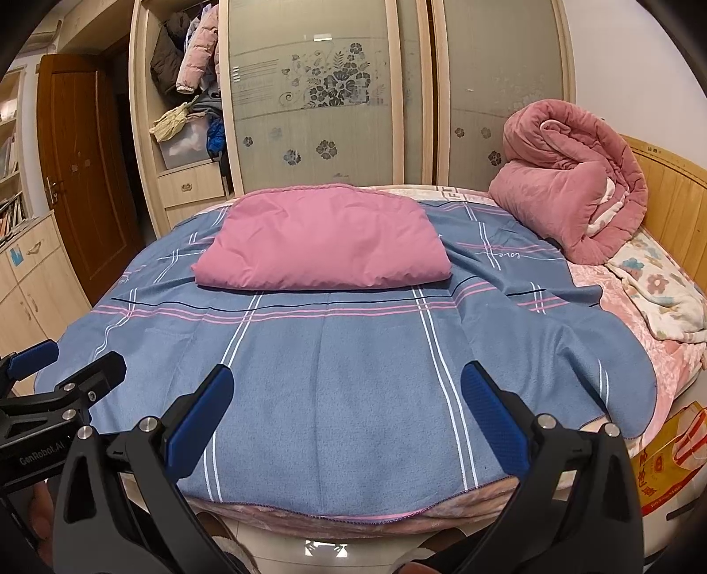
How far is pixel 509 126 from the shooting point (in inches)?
31.62

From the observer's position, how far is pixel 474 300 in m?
0.45

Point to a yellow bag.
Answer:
(668, 460)

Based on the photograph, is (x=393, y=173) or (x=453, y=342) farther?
(x=393, y=173)

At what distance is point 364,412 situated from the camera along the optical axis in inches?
12.43

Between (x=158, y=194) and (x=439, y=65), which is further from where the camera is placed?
(x=158, y=194)

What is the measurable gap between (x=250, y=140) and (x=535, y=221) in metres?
1.23

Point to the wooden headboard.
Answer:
(672, 194)

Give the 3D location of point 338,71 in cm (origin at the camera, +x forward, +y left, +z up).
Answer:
(92.3, 6.2, 94.7)

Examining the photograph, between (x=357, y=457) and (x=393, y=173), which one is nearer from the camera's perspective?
(x=357, y=457)

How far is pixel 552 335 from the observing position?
35.3 cm

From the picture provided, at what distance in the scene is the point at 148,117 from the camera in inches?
37.91

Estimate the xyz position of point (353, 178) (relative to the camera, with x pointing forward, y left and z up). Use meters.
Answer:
(1.218, 0.001, 0.512)

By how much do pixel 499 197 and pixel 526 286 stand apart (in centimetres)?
66.3

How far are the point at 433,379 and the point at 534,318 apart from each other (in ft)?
0.74

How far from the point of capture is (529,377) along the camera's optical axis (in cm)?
31.0

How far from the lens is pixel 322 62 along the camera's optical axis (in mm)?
891

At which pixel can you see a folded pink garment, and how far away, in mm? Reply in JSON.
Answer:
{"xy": [322, 238], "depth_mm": 543}

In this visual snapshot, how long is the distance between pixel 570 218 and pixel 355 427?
794mm

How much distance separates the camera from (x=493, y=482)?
0.24 meters
